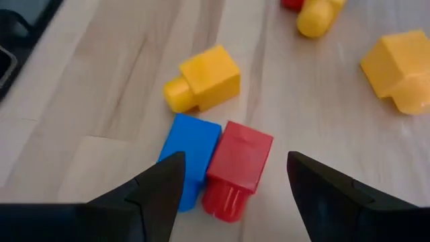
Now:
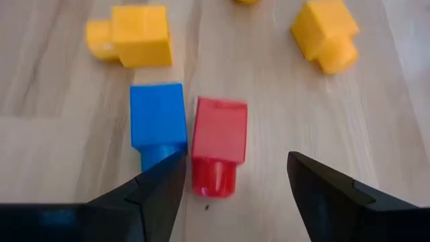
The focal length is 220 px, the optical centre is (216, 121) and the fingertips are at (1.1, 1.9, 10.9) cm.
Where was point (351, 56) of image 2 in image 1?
out of view
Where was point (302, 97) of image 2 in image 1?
[371, 137]
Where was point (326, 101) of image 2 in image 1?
[402, 144]
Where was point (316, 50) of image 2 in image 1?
[390, 88]
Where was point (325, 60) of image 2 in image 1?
[401, 100]
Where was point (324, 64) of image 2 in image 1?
[400, 104]
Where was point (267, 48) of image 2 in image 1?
[333, 83]
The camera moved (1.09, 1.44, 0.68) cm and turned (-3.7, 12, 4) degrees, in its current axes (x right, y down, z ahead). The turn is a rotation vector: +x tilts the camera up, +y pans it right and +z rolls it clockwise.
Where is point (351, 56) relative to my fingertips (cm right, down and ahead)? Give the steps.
Match in image 1: out of view, so can't triangulate
Depth ≈ 16.7 cm
Right of the camera ≈ 10.4 cm
Down from the camera ≈ -5.0 cm
Offset = (right, down, depth) - fingertips = (10.4, -5.0, 16.7) - (1.1, 1.9, 10.9) = (9.3, -6.9, 5.8) cm
Between the fingers? no
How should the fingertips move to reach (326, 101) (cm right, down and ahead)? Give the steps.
Match in image 1: (402, 144)
Lens distortion: small
With the camera's turn undone = (402, 144) rotated by (3.7, -12, -4) degrees = (334, 118)
Shift in y = 118 - 101 = 17 px
Pixels from centre = 118 - 121 = -3 px
Depth = (focal length * move down - pixels from centre * move ahead) / shift = (220 * 1.44 - (-3) * 0.68) / 17 = (316.8 - (-2.04)) / 17 = 318.84 / 17 = 18.8 cm
Right of the camera = (x - centre x) * depth / focal length = (326 - 216) * 18.8 / 220 = 9.4 cm
Down from the camera = (y - centre y) * depth / focal length = (101 - 121) * 18.8 / 220 = -1.7 cm
Offset = (right, down, depth) - fingertips = (9.4, -1.7, 18.8) - (1.1, 1.9, 10.9) = (8.3, -3.6, 7.9) cm
Between the fingers? no
